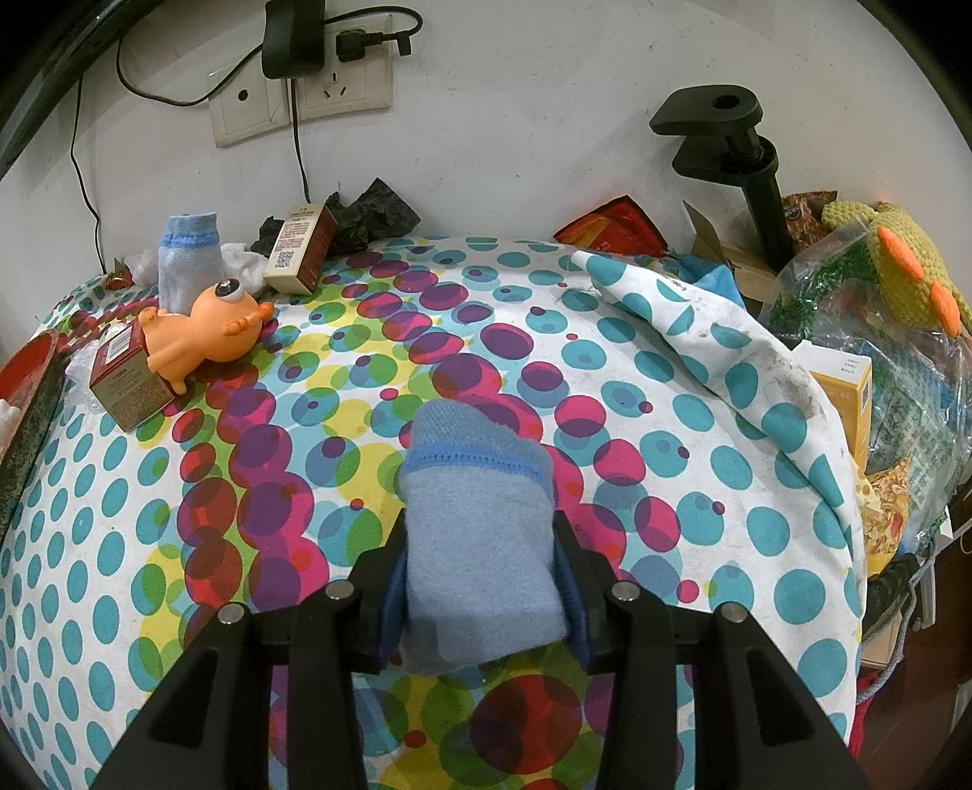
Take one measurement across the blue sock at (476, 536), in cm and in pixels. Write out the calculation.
True size ~ 3.8 cm
Opposite edges: (407, 537), (553, 535)
Apparent size = sqrt((553 - 407)**2 + (537 - 535)**2) = 146 px
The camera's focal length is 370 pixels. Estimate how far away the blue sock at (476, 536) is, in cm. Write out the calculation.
Depth = focal length * true size / apparent size = 370 * 3.8 / 146 = 9.6 cm
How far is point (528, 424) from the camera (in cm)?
15.9
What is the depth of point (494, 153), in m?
0.231
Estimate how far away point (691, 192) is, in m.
0.230
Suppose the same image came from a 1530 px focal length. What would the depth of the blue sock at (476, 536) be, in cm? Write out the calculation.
Depth = focal length * true size / apparent size = 1530 * 3.8 / 146 = 39.8 cm
